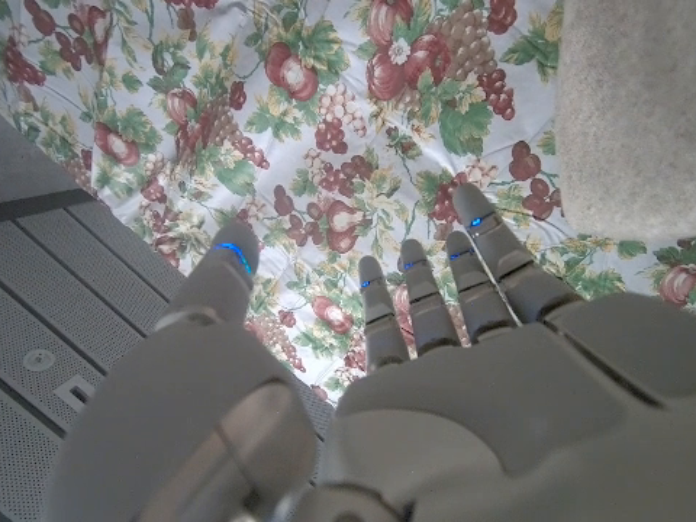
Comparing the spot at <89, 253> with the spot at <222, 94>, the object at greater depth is the spot at <89, 253>.
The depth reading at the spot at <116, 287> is 1.379 meters.
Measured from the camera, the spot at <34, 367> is 1.031 meters away.
